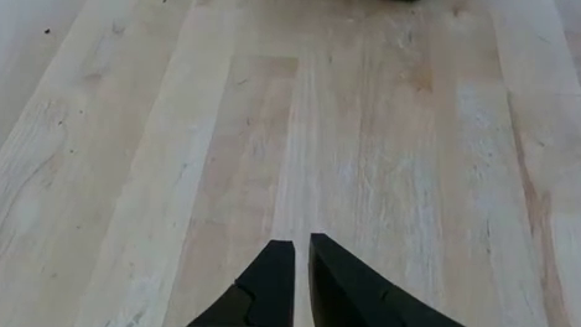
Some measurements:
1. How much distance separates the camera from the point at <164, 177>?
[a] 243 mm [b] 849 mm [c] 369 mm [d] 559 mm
a
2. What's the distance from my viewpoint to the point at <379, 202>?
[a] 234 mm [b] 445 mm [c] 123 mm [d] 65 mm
a
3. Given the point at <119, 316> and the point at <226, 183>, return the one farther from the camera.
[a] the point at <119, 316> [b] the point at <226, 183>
b
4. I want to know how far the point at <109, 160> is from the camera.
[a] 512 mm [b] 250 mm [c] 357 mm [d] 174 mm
b
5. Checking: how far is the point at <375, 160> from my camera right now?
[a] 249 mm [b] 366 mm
a
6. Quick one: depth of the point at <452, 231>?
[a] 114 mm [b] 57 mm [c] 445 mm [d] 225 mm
d
